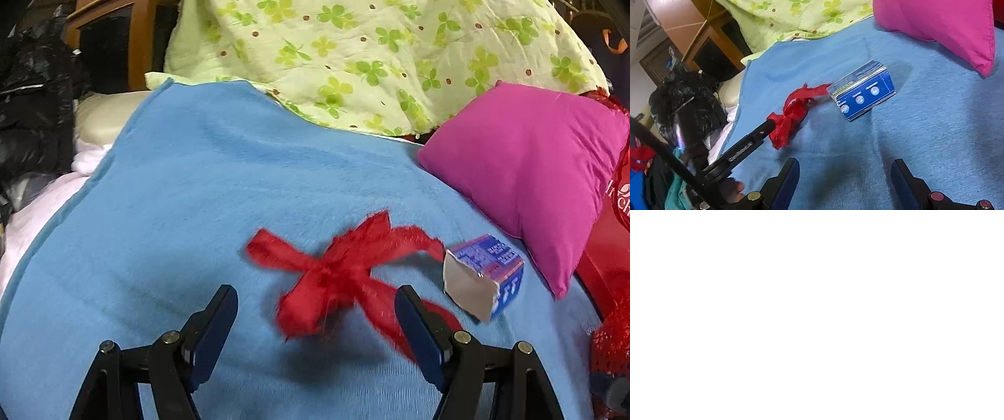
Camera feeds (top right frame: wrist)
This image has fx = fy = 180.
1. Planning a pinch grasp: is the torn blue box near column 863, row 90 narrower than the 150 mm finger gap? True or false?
True
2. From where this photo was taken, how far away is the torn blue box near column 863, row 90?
242 mm
